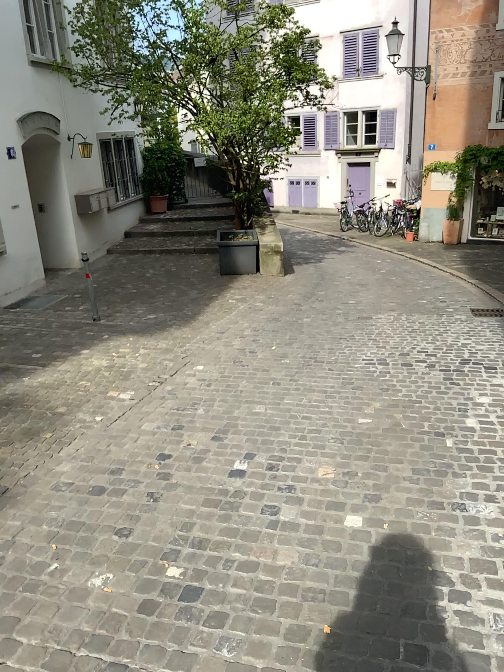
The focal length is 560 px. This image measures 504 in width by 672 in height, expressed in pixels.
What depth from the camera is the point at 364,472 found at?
3.03 metres

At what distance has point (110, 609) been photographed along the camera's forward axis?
212cm

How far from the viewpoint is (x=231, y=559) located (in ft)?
7.82

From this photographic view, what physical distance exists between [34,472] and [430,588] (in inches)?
85.9

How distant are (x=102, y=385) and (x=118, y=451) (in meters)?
1.18

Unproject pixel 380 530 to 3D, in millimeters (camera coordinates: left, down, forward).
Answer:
(-587, 913, 2529)

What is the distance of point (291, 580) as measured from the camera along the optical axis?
224 cm

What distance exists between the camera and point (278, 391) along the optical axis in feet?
14.0

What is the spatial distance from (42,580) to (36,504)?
63cm

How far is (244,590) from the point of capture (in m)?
2.19

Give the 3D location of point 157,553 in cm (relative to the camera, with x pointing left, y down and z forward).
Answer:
(41, 98, 243)

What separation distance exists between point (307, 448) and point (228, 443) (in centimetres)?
49

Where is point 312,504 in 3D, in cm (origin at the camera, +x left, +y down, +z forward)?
(-30, 87, 276)

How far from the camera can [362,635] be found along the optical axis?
1939 mm

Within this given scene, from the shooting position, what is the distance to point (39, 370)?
4.80 m

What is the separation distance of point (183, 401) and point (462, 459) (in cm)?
198

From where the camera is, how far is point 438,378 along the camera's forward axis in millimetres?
4414

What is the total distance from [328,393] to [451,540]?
5.99 ft
